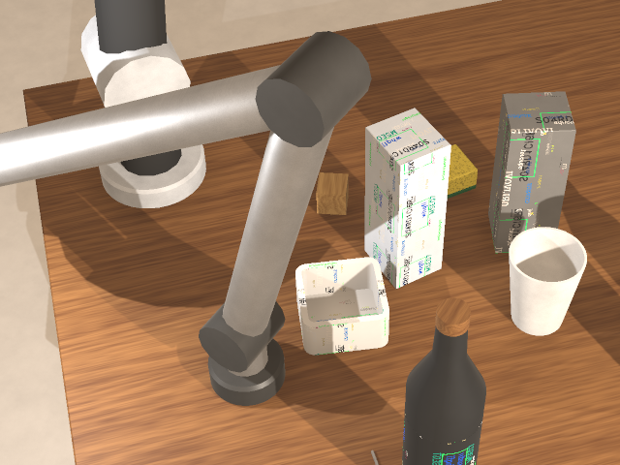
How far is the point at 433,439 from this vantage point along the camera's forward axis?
106.7 cm

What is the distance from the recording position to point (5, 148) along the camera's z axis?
1077 millimetres

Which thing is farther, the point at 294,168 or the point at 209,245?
the point at 209,245

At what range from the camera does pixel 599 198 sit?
4.903 feet

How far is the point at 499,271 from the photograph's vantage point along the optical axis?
1.411 metres

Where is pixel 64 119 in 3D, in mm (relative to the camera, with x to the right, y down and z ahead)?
(-229, -105, 1050)

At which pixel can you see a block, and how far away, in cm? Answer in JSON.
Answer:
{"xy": [332, 193], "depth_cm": 146.2}

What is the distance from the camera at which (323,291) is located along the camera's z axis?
4.555ft

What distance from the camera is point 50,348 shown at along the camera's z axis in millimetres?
2151

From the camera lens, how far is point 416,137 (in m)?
1.276

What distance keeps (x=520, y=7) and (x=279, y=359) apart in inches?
31.70

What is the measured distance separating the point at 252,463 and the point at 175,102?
45.2 cm

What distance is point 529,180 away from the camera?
52.75 inches

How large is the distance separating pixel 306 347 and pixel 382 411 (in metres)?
0.121

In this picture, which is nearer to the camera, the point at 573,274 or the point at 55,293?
the point at 573,274

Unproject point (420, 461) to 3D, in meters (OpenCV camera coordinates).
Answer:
(0.109, 0.225, 1.105)

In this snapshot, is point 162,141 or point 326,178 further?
point 326,178

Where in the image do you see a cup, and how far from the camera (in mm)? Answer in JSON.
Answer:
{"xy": [545, 263], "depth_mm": 1343}

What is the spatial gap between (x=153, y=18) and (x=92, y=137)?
1.179 ft
